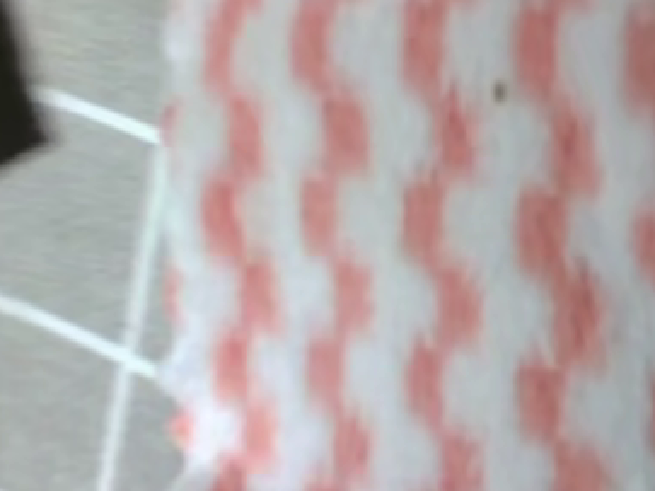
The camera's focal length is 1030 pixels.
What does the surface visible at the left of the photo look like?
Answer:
A grey surface with white lines.
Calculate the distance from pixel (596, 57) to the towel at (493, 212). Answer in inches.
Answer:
About 1.0 inches
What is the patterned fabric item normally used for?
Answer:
It is normally used for wiping or drying surfaces and objects.
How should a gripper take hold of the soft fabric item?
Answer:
Pinch an edge and lift gently.
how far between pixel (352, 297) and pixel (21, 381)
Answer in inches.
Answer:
About 2.7 inches
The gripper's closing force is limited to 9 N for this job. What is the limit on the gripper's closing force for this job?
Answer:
The gripper's closing force is limited to 9 N.
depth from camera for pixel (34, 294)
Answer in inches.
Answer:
About 7.2 inches
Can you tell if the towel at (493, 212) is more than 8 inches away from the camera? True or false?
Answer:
False
